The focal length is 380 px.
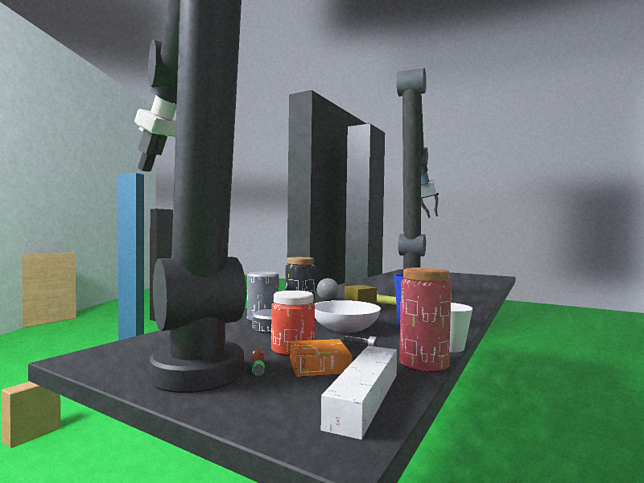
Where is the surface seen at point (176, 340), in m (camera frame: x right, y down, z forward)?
(-0.200, 0.136, 0.525)

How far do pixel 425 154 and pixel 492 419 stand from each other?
1211mm

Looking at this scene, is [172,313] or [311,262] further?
[311,262]

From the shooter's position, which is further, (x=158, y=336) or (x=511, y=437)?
(x=511, y=437)

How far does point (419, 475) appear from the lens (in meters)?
1.31

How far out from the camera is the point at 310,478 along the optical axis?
33.7cm

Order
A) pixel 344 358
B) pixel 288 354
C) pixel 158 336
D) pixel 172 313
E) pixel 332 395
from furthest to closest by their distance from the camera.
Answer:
pixel 158 336 → pixel 288 354 → pixel 344 358 → pixel 172 313 → pixel 332 395

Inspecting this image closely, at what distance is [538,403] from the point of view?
1874 mm

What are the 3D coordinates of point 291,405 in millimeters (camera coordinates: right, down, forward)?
(-37, 200, 468)

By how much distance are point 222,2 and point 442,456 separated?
5.110ft

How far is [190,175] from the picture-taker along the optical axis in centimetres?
49.5

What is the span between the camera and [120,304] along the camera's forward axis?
6.464 ft

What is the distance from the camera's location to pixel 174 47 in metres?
0.74

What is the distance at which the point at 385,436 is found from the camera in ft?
1.31

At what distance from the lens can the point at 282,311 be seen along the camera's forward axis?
0.64 metres

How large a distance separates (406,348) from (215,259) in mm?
318

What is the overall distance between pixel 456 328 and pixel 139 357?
0.54 metres

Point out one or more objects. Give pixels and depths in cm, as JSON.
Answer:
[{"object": "box", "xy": [319, 357], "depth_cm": 56.3}, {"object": "bowl", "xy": [346, 320], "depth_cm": 75.9}, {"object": "jar", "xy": [425, 319], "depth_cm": 57.2}]
